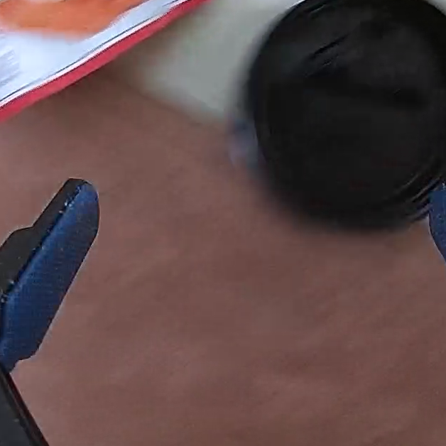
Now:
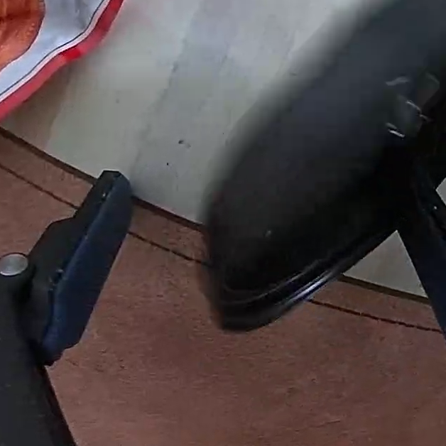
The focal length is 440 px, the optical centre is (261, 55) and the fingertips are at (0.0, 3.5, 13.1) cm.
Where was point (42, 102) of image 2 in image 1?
[146, 47]
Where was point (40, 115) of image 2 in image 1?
[140, 59]
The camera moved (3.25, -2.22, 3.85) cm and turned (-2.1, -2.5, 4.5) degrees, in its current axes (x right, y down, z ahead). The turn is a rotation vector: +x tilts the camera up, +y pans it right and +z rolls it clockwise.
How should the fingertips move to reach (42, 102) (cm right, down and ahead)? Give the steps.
In image 1: (146, 47)
Lens distortion: too large to triangulate
Estimated depth ≈ 12.3 cm
Right of the camera ≈ -6.7 cm
Down from the camera ≈ 1.4 cm
Offset = (right, down, depth) − fingertips = (-6.7, 1.4, 12.3) − (0.0, 3.5, 13.1) = (-6.7, -2.1, -0.8) cm
If I closed now, would that point be between the fingertips? no
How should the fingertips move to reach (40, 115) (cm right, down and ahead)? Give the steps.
In image 1: (140, 59)
Lens distortion: too large to triangulate
Estimated depth ≈ 12.3 cm
Right of the camera ≈ -6.8 cm
Down from the camera ≈ 1.8 cm
Offset = (right, down, depth) − fingertips = (-6.8, 1.8, 12.3) − (0.0, 3.5, 13.1) = (-6.8, -1.7, -0.8) cm
If I closed now, would that point be between the fingertips? no
